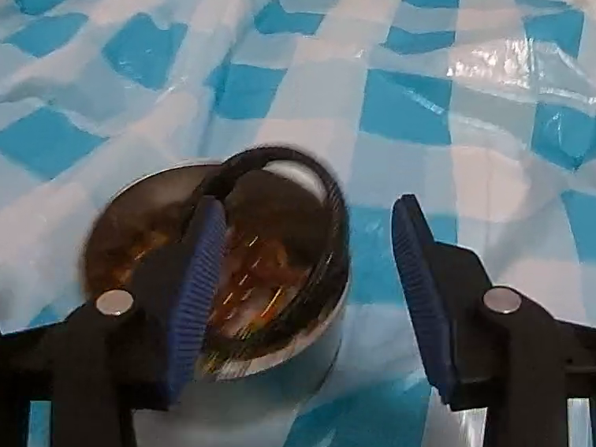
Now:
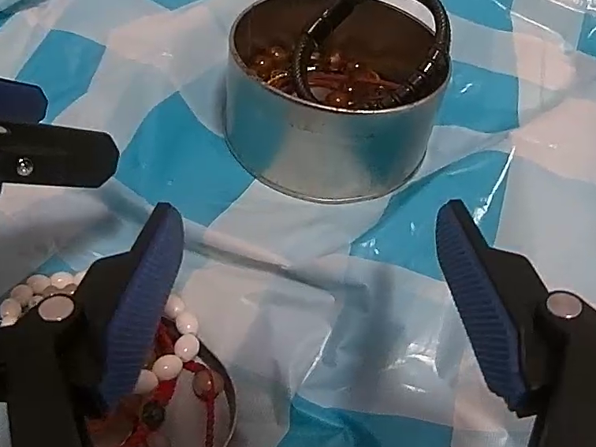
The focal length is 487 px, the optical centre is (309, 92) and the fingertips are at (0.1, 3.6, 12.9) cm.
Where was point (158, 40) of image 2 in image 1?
[26, 237]
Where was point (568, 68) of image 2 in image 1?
[520, 185]
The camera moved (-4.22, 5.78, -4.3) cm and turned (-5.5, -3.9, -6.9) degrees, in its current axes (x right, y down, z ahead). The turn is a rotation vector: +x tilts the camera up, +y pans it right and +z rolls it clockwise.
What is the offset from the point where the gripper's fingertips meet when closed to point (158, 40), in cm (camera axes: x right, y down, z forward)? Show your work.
In image 1: (26, 237)
Lens distortion: too large to triangulate
Estimated depth ≈ 23.9 cm
Right of the camera ≈ -7.7 cm
Down from the camera ≈ -2.6 cm
Offset = (right, down, depth) − fingertips = (-7.7, -2.6, 23.9) − (0.1, 3.6, 12.9) = (-7.8, -6.2, 11.0) cm
Between the fingers? no
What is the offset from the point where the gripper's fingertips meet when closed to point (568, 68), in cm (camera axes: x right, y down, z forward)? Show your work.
In image 1: (520, 185)
Lens distortion: too large to triangulate
Estimated depth ≈ 28.8 cm
Right of the camera ≈ 17.1 cm
Down from the camera ≈ -1.6 cm
Offset = (right, down, depth) − fingertips = (17.1, -1.6, 28.8) − (0.1, 3.6, 12.9) = (17.0, -5.2, 15.9) cm
Between the fingers? no
